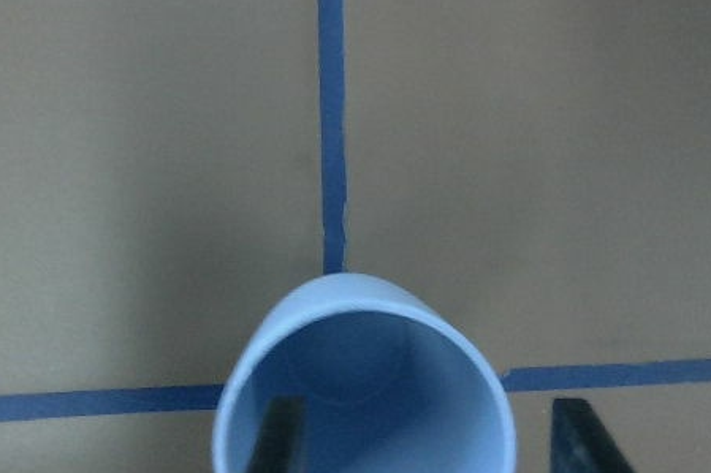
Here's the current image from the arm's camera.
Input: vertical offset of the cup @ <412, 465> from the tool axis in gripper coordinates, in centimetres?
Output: down by 5
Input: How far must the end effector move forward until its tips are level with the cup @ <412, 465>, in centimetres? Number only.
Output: 7
